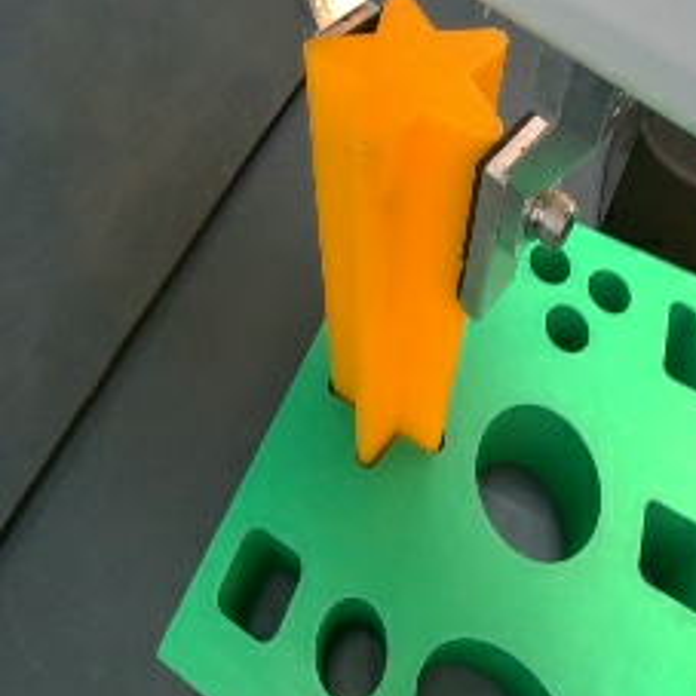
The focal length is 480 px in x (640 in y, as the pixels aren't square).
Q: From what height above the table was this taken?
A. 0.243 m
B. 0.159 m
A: A.
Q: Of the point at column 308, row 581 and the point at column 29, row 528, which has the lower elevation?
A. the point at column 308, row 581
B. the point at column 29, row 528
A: B.
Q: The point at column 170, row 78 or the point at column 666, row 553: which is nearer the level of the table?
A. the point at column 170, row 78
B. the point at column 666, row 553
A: B.
